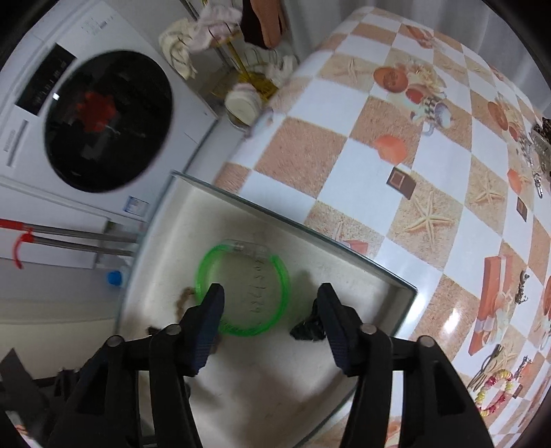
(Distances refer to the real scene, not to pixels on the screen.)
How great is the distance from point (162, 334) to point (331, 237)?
0.432 ft

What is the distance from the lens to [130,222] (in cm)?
75.4

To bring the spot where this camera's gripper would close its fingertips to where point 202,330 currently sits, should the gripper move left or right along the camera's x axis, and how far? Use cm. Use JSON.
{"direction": "left", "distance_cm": 2.9}

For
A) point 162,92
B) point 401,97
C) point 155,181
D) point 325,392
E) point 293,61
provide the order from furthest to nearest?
point 155,181 > point 293,61 > point 162,92 > point 401,97 > point 325,392

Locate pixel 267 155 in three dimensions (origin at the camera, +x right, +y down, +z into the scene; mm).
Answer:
(-2, -72, 182)

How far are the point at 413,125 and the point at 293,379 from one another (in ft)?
0.83

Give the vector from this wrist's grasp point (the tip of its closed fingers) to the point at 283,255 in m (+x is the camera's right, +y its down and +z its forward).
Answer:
(0.009, -0.021, 0.033)

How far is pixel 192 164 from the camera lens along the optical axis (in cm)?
91.3

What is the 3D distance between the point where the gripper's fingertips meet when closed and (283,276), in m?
0.02

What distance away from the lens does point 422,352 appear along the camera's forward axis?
2.20 inches

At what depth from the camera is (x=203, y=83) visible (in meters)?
0.88

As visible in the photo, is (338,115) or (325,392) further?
(338,115)

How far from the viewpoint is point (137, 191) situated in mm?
703

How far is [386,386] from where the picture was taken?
1.77 inches

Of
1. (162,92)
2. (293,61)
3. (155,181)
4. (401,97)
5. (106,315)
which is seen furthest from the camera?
(155,181)

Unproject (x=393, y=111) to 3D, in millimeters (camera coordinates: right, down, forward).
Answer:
(121, -122, 156)

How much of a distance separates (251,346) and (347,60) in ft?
1.05

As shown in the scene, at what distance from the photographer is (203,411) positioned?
158 mm

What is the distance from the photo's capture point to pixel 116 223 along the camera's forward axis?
2.309 feet

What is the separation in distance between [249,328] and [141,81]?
763 mm

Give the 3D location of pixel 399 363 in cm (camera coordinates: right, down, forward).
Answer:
(5.1, 5.1, 6.1)

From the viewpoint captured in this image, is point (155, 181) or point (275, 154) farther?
point (155, 181)

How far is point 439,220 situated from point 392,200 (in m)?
0.05

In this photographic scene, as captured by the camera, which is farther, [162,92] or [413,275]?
[162,92]

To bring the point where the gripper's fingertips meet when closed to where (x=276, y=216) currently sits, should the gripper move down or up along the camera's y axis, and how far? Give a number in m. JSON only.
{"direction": "up", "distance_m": 0.048}

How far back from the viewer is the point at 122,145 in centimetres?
54.2

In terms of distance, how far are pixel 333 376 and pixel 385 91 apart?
0.898 feet
